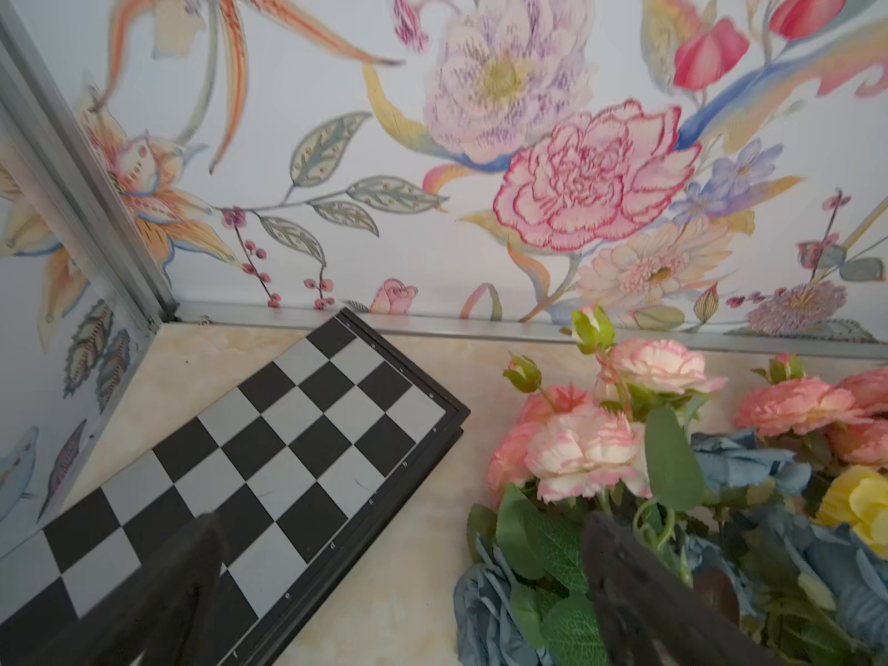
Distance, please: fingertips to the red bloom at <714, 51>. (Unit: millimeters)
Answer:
The fingertips are 341 millimeters from the red bloom at <714, 51>.
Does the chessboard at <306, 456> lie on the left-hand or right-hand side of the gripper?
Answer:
Left, as far as I can tell.
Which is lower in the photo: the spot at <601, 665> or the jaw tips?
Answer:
In the photo, the spot at <601, 665> appears lower than the jaw tips.
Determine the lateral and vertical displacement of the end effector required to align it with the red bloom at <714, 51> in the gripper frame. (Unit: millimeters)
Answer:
Aligning the claw with the red bloom at <714, 51> in gripper coordinates takes 208 millimeters to the right and 128 millimeters up.
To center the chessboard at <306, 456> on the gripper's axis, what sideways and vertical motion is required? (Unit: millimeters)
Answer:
To center the chessboard at <306, 456> on the tool axis, the gripper moves 73 millimeters to the left and 121 millimeters down.
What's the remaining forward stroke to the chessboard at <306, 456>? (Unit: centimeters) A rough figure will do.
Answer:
Around 15 centimeters to go.
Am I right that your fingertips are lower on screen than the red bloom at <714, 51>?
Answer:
Yes.
